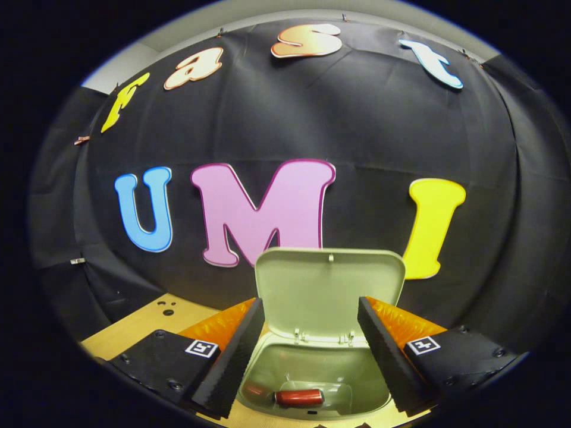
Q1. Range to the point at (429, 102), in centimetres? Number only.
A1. 27.9

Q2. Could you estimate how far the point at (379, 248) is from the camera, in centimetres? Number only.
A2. 39.7

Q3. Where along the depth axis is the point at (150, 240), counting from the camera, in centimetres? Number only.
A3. 52.5

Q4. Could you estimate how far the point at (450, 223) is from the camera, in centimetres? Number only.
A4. 33.4

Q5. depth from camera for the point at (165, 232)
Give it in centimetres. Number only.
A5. 50.8

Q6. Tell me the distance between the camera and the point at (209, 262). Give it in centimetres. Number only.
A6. 51.2

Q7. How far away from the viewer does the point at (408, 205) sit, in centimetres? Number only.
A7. 35.5

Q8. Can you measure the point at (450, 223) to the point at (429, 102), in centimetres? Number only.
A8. 35.0

